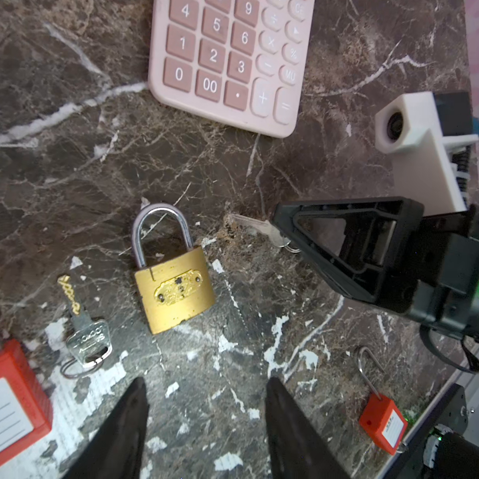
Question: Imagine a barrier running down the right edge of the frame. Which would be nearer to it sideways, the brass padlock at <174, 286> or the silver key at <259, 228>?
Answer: The silver key

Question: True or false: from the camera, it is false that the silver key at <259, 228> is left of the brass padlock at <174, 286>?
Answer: True

